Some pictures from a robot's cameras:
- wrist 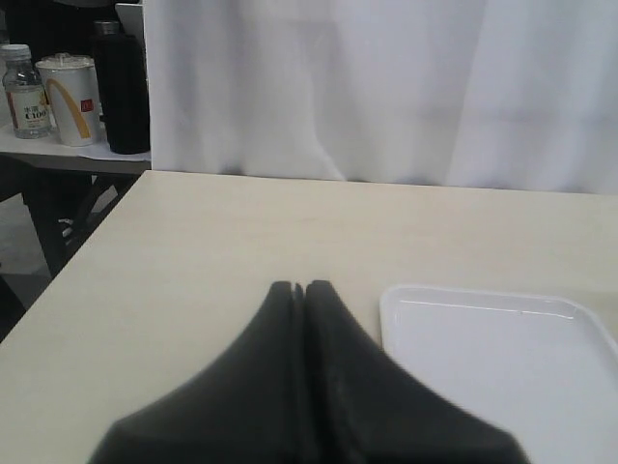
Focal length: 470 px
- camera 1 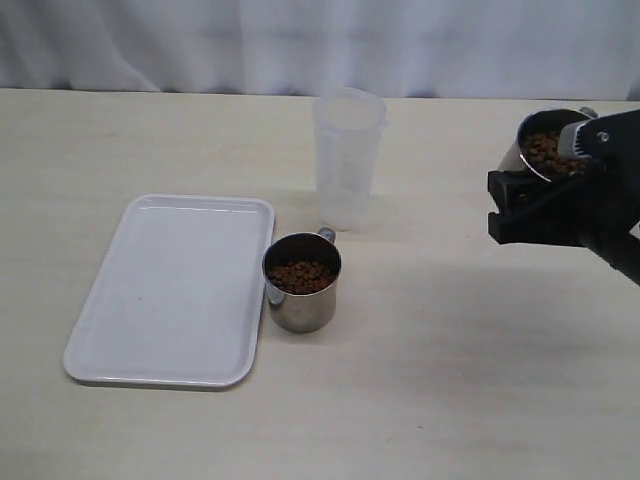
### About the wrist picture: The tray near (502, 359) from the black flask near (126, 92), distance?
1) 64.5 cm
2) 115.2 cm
1)

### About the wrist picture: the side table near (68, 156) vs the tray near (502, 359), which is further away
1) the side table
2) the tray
1)

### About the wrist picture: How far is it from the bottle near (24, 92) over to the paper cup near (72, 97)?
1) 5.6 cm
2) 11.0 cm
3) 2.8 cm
2)

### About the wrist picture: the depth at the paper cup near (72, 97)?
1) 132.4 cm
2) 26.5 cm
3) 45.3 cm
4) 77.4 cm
4)

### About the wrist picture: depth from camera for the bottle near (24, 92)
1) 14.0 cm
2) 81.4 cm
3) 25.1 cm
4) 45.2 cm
2)

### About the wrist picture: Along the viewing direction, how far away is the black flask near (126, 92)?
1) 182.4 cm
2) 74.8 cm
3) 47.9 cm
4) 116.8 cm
2)

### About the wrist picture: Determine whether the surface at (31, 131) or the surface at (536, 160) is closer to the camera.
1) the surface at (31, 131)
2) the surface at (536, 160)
2)

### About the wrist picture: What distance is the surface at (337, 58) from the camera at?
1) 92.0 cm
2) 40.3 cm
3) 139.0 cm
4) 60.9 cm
4)

